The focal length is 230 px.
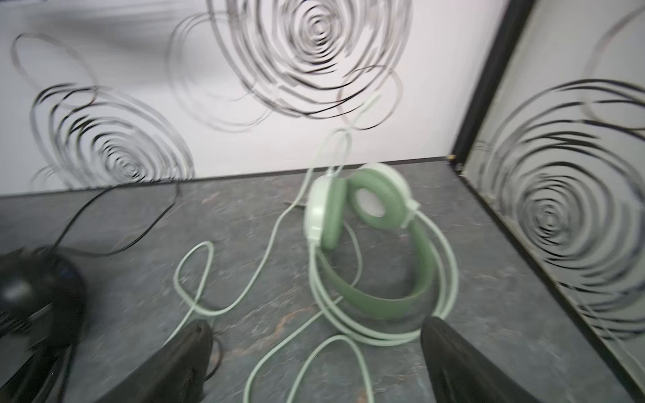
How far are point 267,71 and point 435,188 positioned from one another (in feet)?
1.234

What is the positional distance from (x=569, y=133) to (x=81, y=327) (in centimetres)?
69.5

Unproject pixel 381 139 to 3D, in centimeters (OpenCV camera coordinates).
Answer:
(14.6, -12.6, 49.7)

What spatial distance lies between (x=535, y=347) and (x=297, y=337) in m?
0.262

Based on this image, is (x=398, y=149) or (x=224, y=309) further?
(x=398, y=149)

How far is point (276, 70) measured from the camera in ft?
1.352

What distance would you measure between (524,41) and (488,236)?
0.300 metres

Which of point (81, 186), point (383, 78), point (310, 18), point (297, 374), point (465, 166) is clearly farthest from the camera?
point (81, 186)

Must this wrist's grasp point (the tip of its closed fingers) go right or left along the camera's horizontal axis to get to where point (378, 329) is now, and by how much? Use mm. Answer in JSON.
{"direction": "right", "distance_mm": 76}

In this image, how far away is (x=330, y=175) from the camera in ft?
1.061

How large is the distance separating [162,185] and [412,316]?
54.0 centimetres

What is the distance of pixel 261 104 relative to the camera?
0.449 m

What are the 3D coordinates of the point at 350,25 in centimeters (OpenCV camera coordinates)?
(5.8, -27.0, 37.2)

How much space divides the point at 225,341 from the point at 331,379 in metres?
0.130

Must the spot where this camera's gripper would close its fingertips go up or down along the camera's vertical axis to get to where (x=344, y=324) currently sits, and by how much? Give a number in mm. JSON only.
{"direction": "down", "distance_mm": 93}

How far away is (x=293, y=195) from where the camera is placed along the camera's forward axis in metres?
0.444

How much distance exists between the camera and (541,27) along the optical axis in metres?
0.336

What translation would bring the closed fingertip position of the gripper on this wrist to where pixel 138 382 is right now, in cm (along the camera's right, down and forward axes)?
(-4.7, -0.4, -3.3)

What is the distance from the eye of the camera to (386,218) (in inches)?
13.09

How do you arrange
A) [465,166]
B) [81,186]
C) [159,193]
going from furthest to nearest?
1. [81,186]
2. [465,166]
3. [159,193]

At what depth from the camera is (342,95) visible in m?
0.441

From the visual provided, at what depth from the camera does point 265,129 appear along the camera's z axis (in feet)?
1.575

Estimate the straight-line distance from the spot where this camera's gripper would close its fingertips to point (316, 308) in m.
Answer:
0.212

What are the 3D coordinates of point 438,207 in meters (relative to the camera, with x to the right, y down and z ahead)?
(0.216, 0.012, 0.395)

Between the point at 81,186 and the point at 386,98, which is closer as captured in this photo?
the point at 386,98

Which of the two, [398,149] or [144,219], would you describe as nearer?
[144,219]

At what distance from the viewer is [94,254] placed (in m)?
0.377
